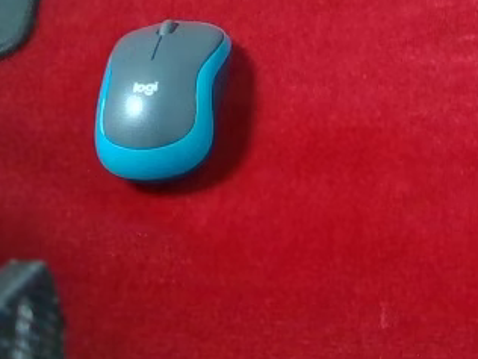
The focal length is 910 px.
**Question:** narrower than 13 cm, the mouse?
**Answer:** Yes.

